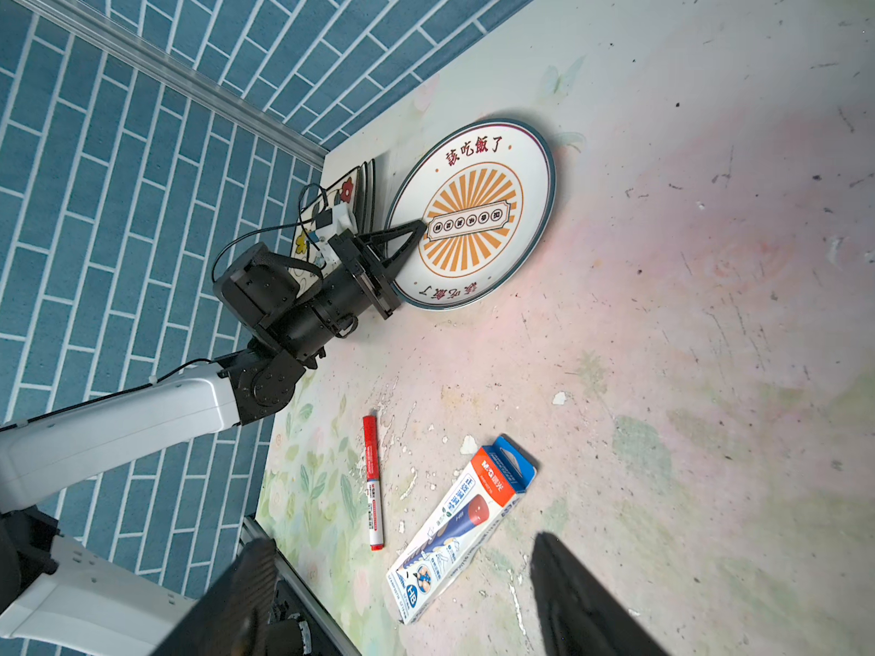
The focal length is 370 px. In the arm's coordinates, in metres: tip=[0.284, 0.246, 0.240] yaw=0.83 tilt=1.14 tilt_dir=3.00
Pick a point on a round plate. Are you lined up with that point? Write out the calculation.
Round plate: pixel (480, 185)
Going straight down, the gripper lands at: (675, 522)
Offset right in the picture ≈ -0.097 m
Offset up in the picture ≈ 0.312 m
Picture right, in the arm's axes = (cos(yaw), sin(yaw)) = (cos(0.83), sin(0.83)) = (0.675, 0.738)
Picture up, in the arm's axes = (-sin(yaw), cos(yaw)) = (-0.738, 0.675)
Move = offset right × picture right + offset up × picture up = -0.097 × (0.675, 0.738) + 0.312 × (-0.738, 0.675) = (-0.296, 0.139) m
New position = tip + move = (0.284, 0.246) + (-0.296, 0.139) = (-0.012, 0.385) m
Length of the move = √((-0.296)² + 0.139²) = 0.327 m
Lined up (within 0.02 m)? 0.327 ≥ 0.02, so no
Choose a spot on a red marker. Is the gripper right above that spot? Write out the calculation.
Red marker: pixel (367, 420)
Going straight down, the gripper lands at: (675, 522)
Offset right in the picture ≈ -0.305 m
Offset up in the picture ≈ 0.104 m
Picture right, in the arm's axes = (cos(yaw), sin(yaw)) = (cos(0.83), sin(0.83)) = (0.675, 0.738)
Picture up, in the arm's axes = (-sin(yaw), cos(yaw)) = (-0.738, 0.675)
Move = offset right × picture right + offset up × picture up = -0.305 × (0.675, 0.738) + 0.104 × (-0.738, 0.675) = (-0.283, -0.155) m
New position = tip + move = (0.284, 0.246) + (-0.283, -0.155) = (0.001, 0.091) m
Length of the move = √((-0.283)² + (-0.155)²) = 0.323 m
Lined up (within 0.02 m)? 0.323 ≥ 0.02, so no
